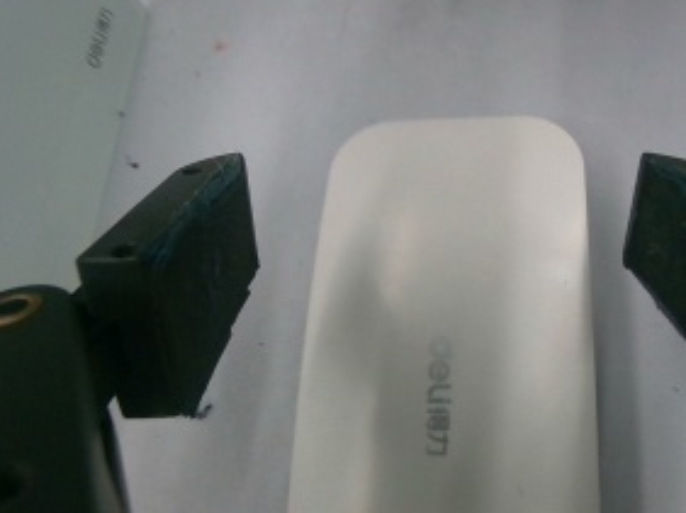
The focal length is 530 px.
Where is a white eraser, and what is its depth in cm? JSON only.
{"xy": [446, 319], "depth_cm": 10.7}
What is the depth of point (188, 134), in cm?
17.1
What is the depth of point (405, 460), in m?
0.099
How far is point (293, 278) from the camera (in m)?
0.149
